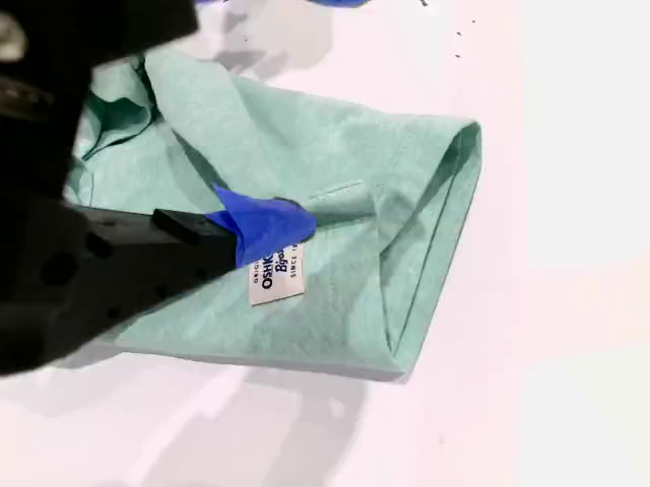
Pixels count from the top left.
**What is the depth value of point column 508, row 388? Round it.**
9 cm

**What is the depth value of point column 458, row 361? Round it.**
9 cm

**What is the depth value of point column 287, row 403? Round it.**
11 cm

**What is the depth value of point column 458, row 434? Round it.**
9 cm

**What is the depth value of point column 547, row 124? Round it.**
10 cm

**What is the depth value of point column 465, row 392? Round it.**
9 cm

